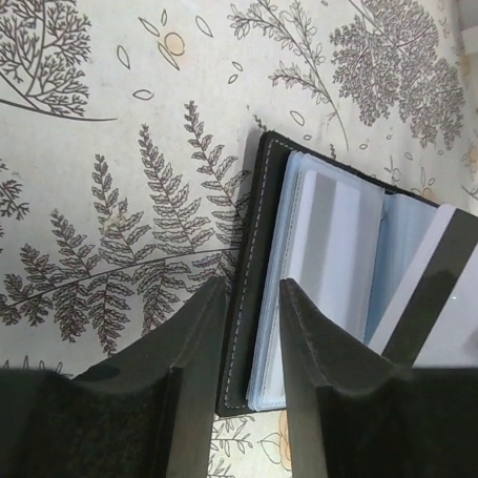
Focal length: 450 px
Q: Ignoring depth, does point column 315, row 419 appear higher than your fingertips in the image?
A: no
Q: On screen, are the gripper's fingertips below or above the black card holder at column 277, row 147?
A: below
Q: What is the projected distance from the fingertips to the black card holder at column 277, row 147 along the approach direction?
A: around 4.8 centimeters
